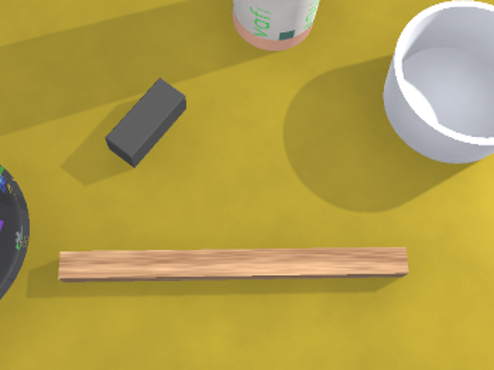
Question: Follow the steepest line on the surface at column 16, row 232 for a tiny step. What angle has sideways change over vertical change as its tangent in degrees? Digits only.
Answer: 42

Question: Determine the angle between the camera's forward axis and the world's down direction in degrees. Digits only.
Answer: 18

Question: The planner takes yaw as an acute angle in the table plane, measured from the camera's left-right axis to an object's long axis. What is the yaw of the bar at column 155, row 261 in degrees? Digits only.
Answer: 2

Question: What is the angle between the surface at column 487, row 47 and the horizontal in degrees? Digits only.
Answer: 84

